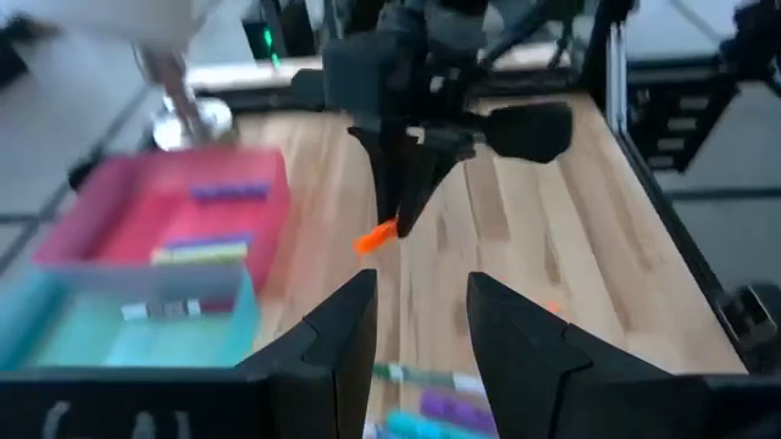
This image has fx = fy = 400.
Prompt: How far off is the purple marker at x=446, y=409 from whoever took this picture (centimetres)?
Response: 34.3 cm

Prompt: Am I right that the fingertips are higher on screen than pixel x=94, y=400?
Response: Yes

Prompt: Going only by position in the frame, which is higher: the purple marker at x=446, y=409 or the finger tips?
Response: The finger tips

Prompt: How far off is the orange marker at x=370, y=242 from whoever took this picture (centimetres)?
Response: 27.1 cm

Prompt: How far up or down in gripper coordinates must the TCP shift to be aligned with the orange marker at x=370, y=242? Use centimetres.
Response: Down: 4.9 cm

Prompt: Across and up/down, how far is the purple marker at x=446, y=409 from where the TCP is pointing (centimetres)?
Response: Right: 3.5 cm, down: 21.4 cm

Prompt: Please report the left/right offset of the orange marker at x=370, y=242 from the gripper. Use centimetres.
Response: Left: 2.6 cm

